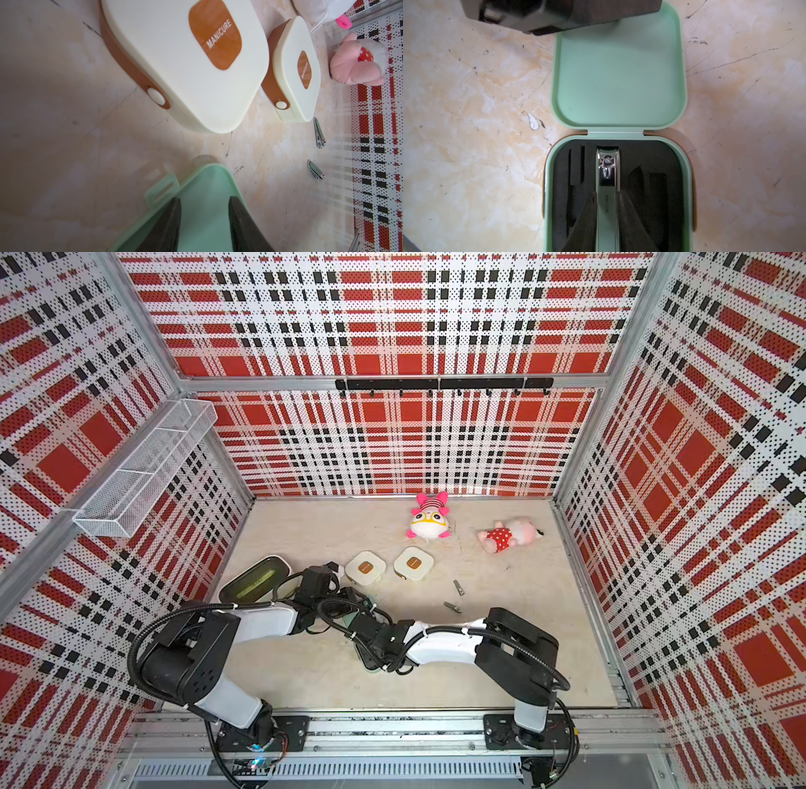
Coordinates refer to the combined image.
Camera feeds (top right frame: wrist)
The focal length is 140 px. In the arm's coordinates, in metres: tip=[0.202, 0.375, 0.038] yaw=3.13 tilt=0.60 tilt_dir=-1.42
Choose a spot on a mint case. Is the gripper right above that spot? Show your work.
Mint case: pixel (686, 185)
Where the gripper would land: (607, 196)
Offset right in the image ~ 0.062 m
Offset up in the image ~ 0.009 m
Image right, in the arm's axes = (cos(yaw), sin(yaw)) = (cos(3.13), sin(3.13)) = (-1.000, 0.012)
Image up, in the arm's axes = (-sin(yaw), cos(yaw)) = (-0.012, -1.000)
Move = offset right * image right + offset up * image up = 0.062 * (-1.000, 0.012) + 0.009 * (-0.012, -1.000) = (-0.062, -0.008) m
New position = tip + move = (0.202, 0.375) + (-0.062, -0.008) = (0.140, 0.367) m
Distance to move = sqrt((-0.062)**2 + (-0.008)**2) = 0.063 m
Lined up (within 0.02 m)? 0.063 >= 0.02, so no
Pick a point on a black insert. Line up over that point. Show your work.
Black insert: pixel (642, 157)
Where the gripper would land: (607, 196)
Offset right in the image ~ 0.028 m
Offset up in the image ~ 0.028 m
Image right, in the arm's axes = (cos(yaw), sin(yaw)) = (cos(3.13), sin(3.13)) = (-1.000, 0.012)
Image up, in the arm's axes = (-sin(yaw), cos(yaw)) = (-0.012, -1.000)
Move = offset right * image right + offset up * image up = 0.028 * (-1.000, 0.012) + 0.028 * (-0.012, -1.000) = (-0.028, -0.028) m
New position = tip + move = (0.202, 0.375) + (-0.028, -0.028) = (0.174, 0.347) m
Distance to move = sqrt((-0.028)**2 + (-0.028)**2) = 0.040 m
Already lined up (within 0.02 m)? 0.040 >= 0.02, so no
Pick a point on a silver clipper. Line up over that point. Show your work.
Silver clipper: pixel (608, 174)
Where the gripper would land: (607, 196)
Offset right in the image ~ 0.000 m
Offset up in the image ~ 0.016 m
Image right, in the arm's axes = (cos(yaw), sin(yaw)) = (cos(3.13), sin(3.13)) = (-1.000, 0.012)
Image up, in the arm's axes = (-sin(yaw), cos(yaw)) = (-0.012, -1.000)
Move = offset right * image right + offset up * image up = 0.000 * (-1.000, 0.012) + 0.016 * (-0.012, -1.000) = (0.000, -0.016) m
New position = tip + move = (0.202, 0.375) + (0.000, -0.016) = (0.202, 0.359) m
Distance to move = sqrt(0.000**2 + (-0.016)**2) = 0.016 m
Already lined up (within 0.02 m)? 0.016 < 0.02, so yes
